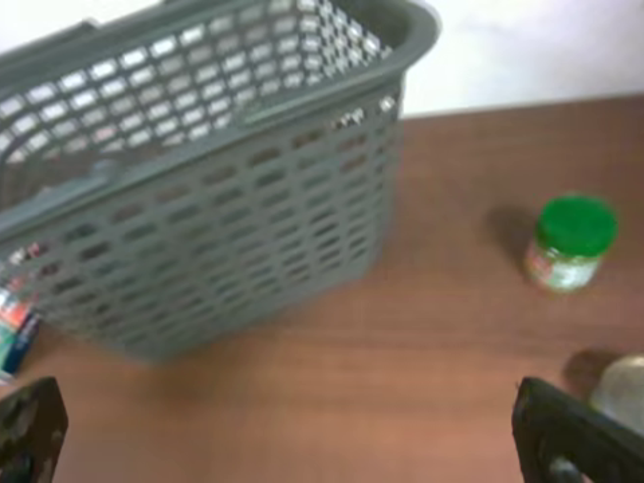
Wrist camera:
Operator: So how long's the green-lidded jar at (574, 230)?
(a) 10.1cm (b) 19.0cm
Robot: (a) 10.1cm
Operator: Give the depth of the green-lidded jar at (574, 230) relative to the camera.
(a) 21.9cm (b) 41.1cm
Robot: (b) 41.1cm
